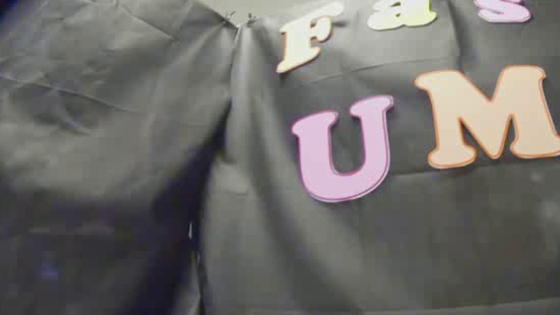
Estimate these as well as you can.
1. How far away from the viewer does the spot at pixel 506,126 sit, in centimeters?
roughly 65.6 cm
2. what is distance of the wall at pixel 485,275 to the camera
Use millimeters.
roughly 566 mm
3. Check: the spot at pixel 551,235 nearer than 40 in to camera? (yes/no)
yes
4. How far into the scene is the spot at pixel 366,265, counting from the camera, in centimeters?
roughly 71.9 cm
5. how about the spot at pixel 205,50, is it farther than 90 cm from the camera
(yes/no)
yes
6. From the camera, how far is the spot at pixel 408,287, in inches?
roughly 25.4 in
